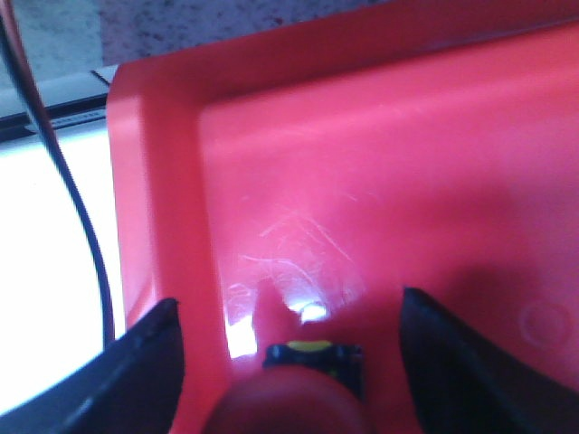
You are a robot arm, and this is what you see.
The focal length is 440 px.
Estimate the distance between the camera and the red button located at (x=288, y=401).
(A) 5.3 inches
(B) 8.2 inches
(C) 3.4 inches
(D) 12.9 inches
Answer:
A
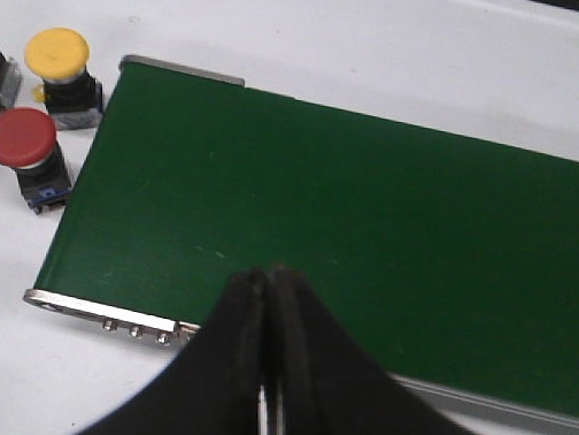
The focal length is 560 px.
Estimate the distance between the camera and point (x=376, y=172).
(A) 13.2 inches
(B) 53.8 inches
(C) 26.6 inches
Answer:
A
